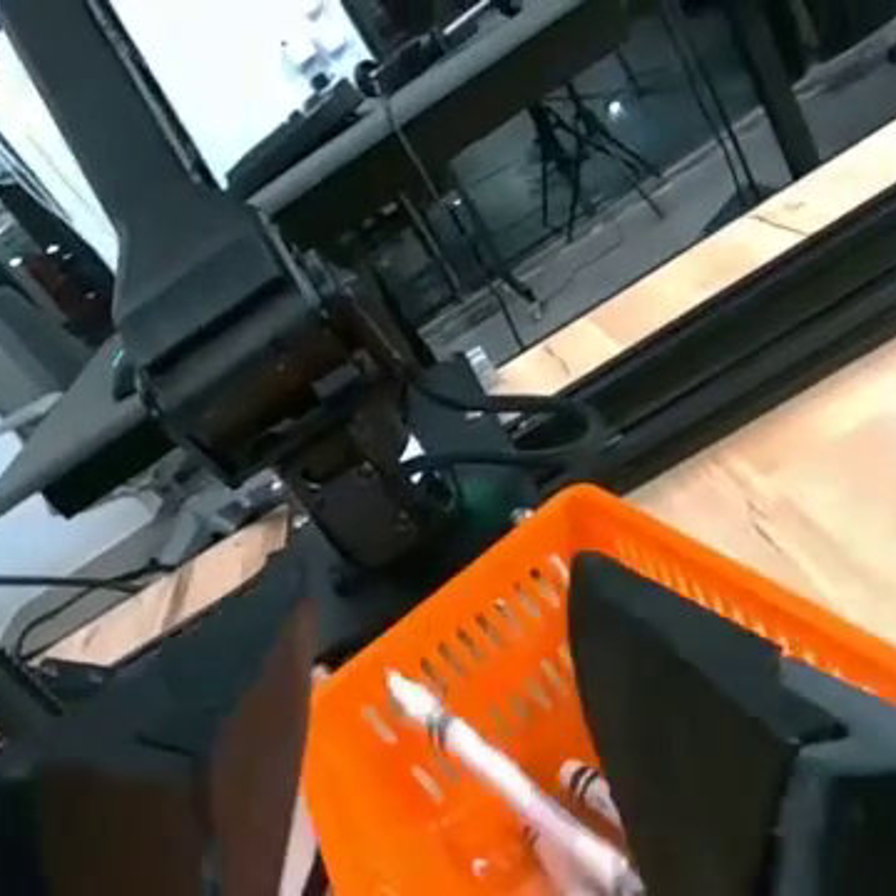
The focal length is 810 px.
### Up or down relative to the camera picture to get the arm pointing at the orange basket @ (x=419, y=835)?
Down.

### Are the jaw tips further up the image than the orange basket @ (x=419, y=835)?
Yes.

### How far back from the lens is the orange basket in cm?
21.2 centimeters.

